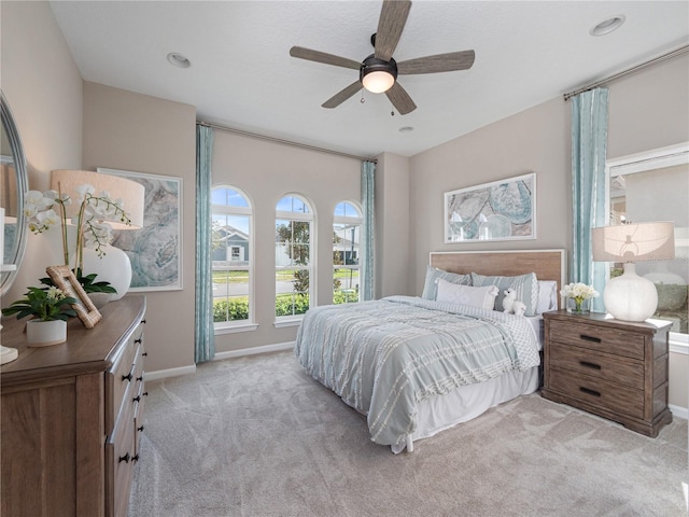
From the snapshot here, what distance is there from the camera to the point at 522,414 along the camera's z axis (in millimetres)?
2562

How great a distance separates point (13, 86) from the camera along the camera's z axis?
1.57m

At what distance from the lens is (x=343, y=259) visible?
16.7 ft

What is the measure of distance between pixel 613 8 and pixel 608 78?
3.30 feet

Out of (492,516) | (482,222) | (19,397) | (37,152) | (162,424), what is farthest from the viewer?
(482,222)

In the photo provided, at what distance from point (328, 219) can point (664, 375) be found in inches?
156

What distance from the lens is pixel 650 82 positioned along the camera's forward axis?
270cm

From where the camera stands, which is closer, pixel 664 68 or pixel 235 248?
pixel 664 68

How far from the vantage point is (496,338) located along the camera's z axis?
8.42ft

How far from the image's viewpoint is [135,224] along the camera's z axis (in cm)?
201

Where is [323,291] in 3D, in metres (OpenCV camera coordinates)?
(-0.32, 0.51, 4.75)

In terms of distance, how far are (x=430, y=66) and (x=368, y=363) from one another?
2.21 meters

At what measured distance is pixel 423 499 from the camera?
1.68m

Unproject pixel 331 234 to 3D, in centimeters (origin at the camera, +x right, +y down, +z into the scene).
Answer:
(-21, -38, 482)

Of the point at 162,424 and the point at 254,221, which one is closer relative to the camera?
the point at 162,424

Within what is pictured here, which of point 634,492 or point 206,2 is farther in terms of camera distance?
point 206,2

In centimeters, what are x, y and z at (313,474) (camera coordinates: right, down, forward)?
(-19, 131, 187)

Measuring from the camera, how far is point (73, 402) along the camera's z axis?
34.9 inches

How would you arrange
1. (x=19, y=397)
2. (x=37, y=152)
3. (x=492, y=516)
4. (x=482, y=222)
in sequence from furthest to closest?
(x=482, y=222) > (x=37, y=152) > (x=492, y=516) > (x=19, y=397)

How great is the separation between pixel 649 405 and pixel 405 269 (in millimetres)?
3376

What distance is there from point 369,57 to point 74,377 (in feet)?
7.88

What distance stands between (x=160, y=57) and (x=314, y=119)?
167 centimetres

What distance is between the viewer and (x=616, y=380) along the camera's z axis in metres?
2.41
